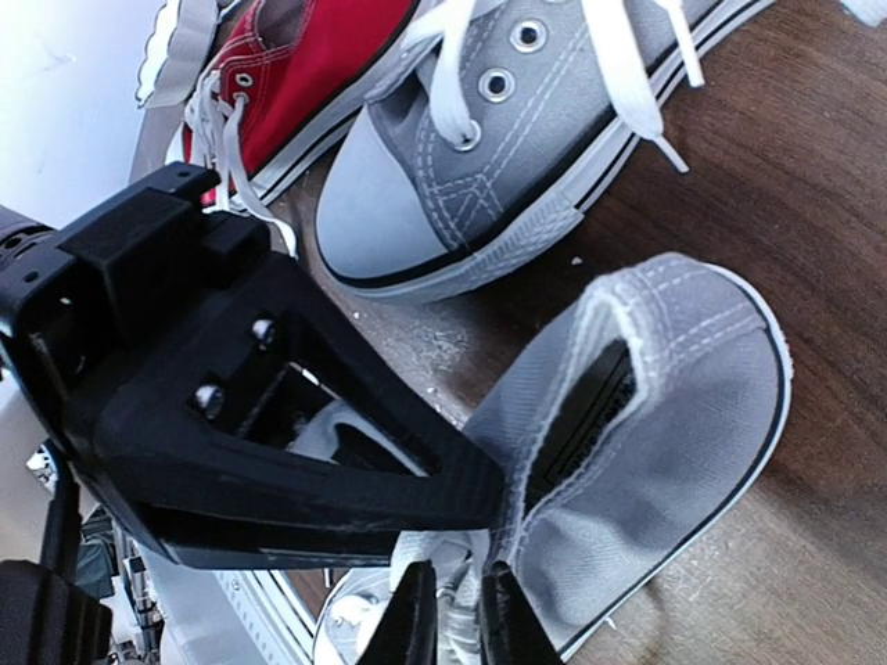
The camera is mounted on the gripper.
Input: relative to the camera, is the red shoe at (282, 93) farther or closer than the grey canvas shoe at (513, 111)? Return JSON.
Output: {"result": "farther"}
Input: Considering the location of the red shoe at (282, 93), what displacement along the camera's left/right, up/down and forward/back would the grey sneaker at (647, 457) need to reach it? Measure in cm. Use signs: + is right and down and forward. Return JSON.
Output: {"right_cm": -12.2, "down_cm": -13.9, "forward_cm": 9.8}
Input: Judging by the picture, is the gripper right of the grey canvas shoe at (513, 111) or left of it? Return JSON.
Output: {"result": "left"}
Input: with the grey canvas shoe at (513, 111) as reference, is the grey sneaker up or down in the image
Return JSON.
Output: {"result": "down"}
